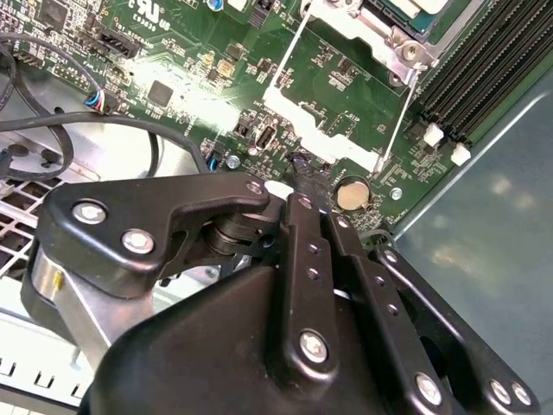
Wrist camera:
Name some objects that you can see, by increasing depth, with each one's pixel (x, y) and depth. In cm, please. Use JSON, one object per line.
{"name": "black cable", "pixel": [47, 45], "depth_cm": 16.6}
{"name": "black memory slot", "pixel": [534, 56], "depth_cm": 16.8}
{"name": "black square chip", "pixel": [233, 51], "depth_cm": 16.9}
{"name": "black memory slot", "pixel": [486, 61], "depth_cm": 17.0}
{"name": "black memory slot", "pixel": [460, 60], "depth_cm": 17.0}
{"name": "black memory slot", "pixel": [486, 86], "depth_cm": 17.5}
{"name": "green circuit board", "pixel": [202, 73], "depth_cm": 17.6}
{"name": "black cable", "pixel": [60, 133], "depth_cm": 17.9}
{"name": "black square chip", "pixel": [159, 92], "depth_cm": 18.1}
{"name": "black cable", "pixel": [176, 137], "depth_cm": 18.3}
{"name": "black cable", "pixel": [155, 147], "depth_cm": 20.1}
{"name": "black cable", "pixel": [365, 235], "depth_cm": 22.4}

